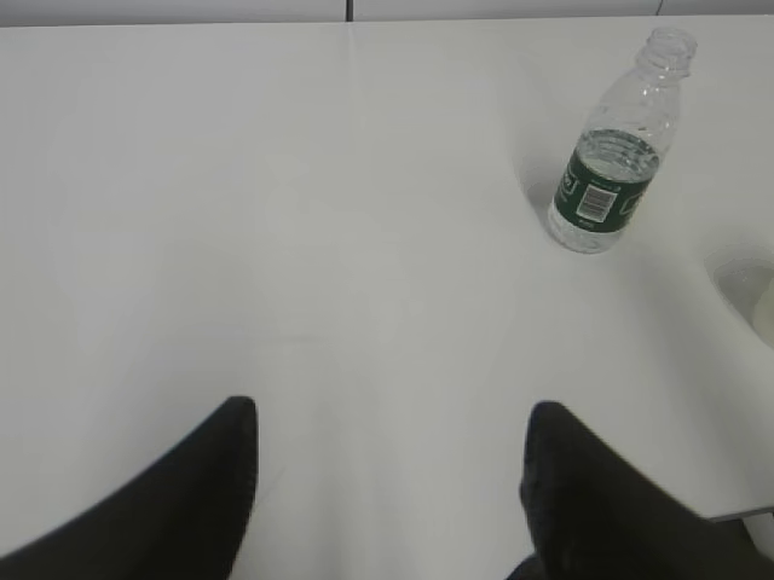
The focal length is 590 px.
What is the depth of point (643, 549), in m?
0.072
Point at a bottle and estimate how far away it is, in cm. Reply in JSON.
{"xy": [627, 135], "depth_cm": 40.3}
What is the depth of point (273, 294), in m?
0.428
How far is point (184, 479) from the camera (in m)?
0.086
